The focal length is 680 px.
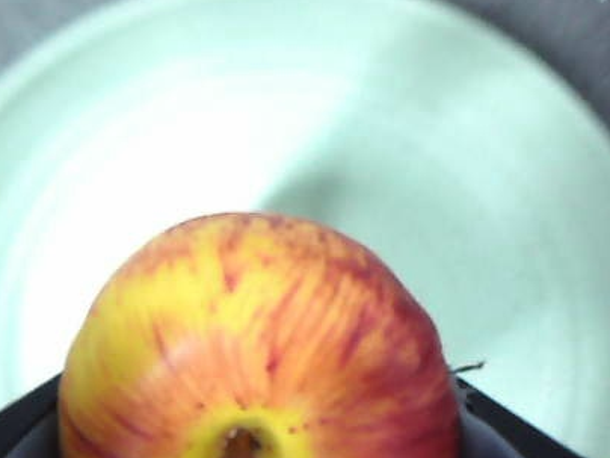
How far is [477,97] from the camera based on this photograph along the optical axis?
18.2 cm

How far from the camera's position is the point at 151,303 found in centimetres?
9.7

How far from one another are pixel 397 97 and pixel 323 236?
89 mm

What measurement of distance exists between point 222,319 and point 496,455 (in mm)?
47

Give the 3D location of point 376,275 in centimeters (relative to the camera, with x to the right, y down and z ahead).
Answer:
(1.1, 0.7, 10.5)

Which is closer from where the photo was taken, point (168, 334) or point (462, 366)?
point (168, 334)

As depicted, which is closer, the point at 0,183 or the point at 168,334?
the point at 168,334

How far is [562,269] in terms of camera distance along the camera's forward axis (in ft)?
0.618

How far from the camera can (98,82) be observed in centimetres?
17.3

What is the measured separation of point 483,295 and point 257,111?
80mm

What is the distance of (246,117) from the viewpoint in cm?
18.7

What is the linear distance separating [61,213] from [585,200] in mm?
139

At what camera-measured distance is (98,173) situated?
0.182m

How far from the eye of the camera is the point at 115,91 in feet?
0.576

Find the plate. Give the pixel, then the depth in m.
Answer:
(400, 150), 0.189 m

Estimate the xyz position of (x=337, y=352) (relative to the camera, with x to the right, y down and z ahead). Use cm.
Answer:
(0.5, 1.8, 9.6)

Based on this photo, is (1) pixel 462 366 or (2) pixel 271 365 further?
(1) pixel 462 366

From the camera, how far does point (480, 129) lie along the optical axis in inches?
7.29
